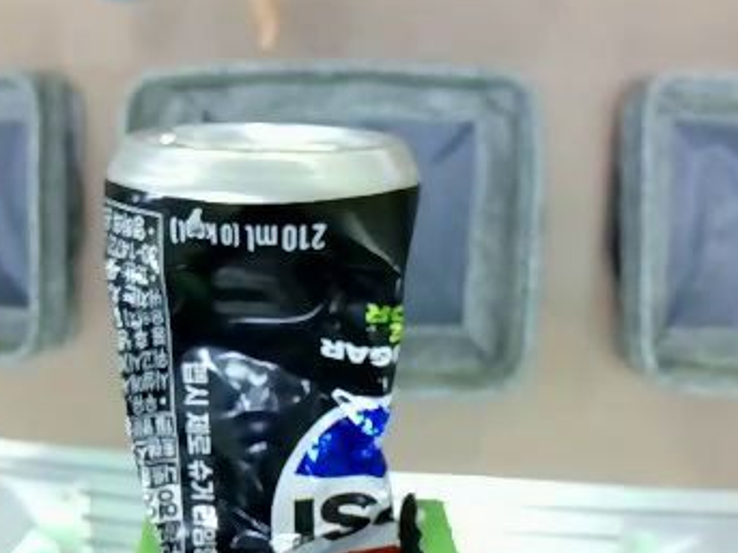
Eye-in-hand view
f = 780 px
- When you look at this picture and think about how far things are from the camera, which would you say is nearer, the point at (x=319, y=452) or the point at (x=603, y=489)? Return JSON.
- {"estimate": "point at (x=319, y=452)"}
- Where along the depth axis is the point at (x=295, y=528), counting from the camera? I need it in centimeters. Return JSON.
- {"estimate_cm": 11.2}
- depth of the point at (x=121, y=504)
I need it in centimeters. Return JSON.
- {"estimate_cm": 79.7}
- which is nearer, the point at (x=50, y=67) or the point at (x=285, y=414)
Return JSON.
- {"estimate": "point at (x=285, y=414)"}
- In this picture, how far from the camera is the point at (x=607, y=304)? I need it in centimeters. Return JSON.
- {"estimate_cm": 60.2}
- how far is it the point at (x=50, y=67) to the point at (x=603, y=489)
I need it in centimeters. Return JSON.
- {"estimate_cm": 65.9}
